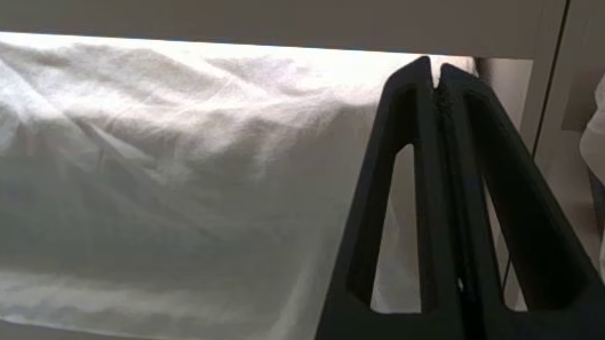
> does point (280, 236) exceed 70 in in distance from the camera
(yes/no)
no
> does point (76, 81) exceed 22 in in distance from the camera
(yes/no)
yes
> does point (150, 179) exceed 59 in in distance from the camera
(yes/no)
no
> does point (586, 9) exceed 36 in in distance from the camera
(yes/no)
no
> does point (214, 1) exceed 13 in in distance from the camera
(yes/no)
yes
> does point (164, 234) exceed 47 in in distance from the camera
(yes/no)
no
